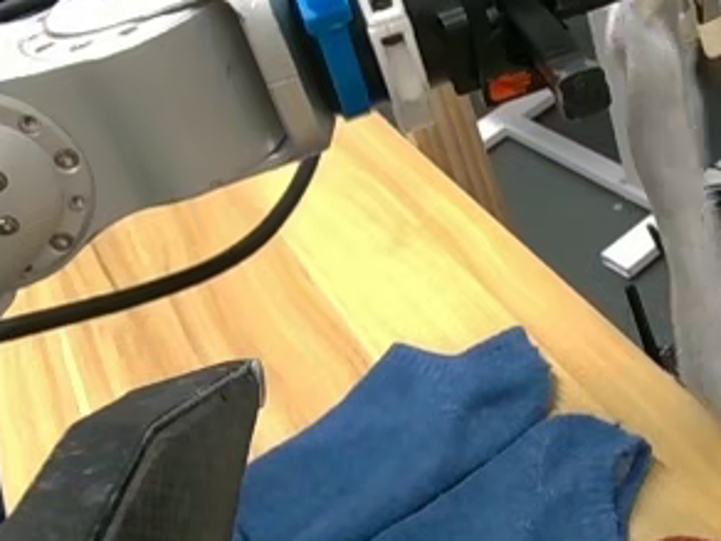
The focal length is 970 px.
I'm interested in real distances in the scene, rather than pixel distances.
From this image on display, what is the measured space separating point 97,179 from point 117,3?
0.142ft

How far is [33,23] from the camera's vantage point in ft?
0.84

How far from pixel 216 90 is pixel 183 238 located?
1.297 feet

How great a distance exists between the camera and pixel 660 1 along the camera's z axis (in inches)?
11.48

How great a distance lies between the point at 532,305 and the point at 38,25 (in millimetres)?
286

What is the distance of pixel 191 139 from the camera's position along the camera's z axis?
253 millimetres

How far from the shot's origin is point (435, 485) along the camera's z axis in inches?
16.08

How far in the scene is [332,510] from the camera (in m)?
0.42

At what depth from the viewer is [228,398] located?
0.315ft

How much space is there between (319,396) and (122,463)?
41.1 cm

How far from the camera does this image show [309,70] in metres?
0.25

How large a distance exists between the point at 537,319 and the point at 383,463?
0.10 metres

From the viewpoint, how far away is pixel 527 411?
1.375 ft

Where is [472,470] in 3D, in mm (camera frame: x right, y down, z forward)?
(48, 85, 410)

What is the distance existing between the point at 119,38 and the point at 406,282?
306 mm

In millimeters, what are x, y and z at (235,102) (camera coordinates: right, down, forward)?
(-30, -42, 253)

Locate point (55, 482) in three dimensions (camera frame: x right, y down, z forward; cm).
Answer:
(-2.3, 1.6, 7.7)

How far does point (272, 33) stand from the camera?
24.2 centimetres
